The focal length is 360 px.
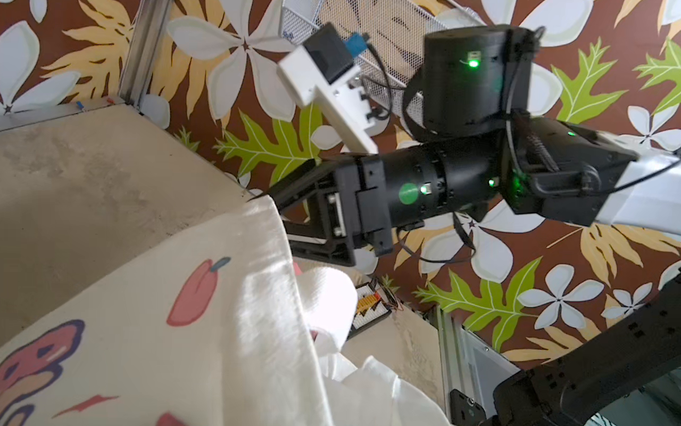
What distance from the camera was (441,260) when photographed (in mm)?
721

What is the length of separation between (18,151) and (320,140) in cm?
43.1

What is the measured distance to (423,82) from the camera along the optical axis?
270mm

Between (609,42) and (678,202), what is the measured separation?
36.8 centimetres

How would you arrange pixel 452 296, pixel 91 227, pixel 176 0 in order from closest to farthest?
pixel 91 227 < pixel 176 0 < pixel 452 296

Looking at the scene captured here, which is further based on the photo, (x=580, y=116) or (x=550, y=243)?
(x=550, y=243)

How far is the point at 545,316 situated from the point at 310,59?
708 mm

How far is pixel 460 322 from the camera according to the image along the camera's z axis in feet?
2.520

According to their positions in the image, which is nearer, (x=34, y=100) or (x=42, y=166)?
(x=42, y=166)

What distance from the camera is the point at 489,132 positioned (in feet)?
0.884

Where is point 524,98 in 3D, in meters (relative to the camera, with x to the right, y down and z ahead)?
(0.130, -0.074, 0.261)

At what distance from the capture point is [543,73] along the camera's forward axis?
0.567 meters

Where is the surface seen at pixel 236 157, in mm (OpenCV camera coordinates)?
(-210, -101, 735)

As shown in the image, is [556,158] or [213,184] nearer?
[556,158]

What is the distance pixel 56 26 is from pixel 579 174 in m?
0.637

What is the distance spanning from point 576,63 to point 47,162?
737 mm

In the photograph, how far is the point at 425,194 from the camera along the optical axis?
267 millimetres

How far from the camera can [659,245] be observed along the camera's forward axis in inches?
24.54

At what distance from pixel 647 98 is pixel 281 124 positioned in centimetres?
58.6

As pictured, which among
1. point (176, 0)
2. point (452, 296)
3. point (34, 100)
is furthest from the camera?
point (452, 296)

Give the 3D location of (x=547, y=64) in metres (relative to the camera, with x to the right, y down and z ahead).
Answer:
(0.313, -0.207, 0.562)

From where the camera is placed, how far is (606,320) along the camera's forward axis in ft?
2.280

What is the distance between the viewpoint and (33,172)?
0.429m
